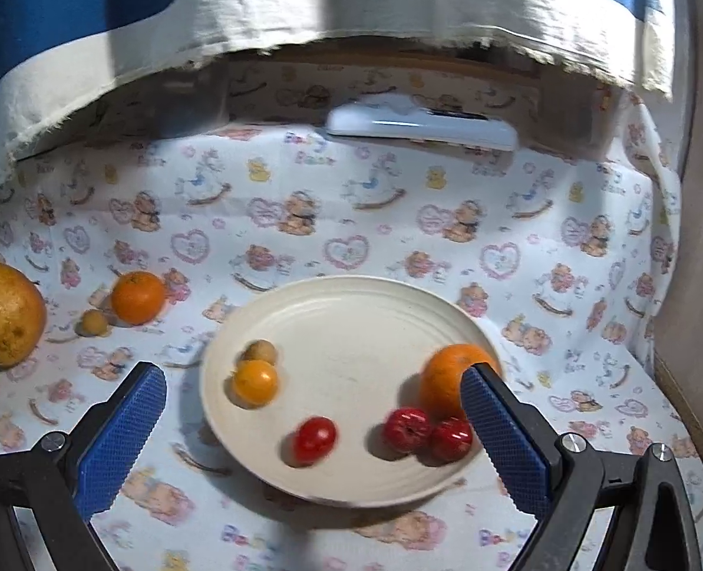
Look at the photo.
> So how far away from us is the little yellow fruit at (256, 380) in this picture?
0.205m
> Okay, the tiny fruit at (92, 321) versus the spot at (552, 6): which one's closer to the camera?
The spot at (552, 6)
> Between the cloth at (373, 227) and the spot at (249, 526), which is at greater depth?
The cloth at (373, 227)
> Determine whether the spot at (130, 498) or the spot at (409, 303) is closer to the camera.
The spot at (130, 498)
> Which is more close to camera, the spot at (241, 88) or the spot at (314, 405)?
The spot at (314, 405)
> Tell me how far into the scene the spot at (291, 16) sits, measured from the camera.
0.172m
